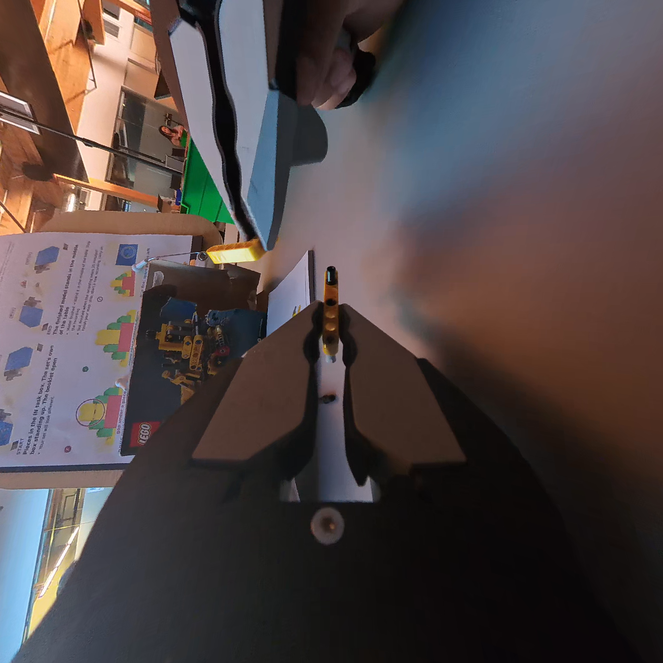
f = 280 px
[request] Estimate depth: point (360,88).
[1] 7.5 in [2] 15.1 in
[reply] 1
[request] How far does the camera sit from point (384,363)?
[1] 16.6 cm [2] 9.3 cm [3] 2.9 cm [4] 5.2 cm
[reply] 2
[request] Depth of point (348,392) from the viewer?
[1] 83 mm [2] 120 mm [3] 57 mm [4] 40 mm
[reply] 1
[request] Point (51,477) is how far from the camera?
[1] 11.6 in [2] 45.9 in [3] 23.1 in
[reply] 1
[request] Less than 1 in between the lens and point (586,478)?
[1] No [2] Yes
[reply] 1
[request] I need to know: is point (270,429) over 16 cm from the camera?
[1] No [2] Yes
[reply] 1
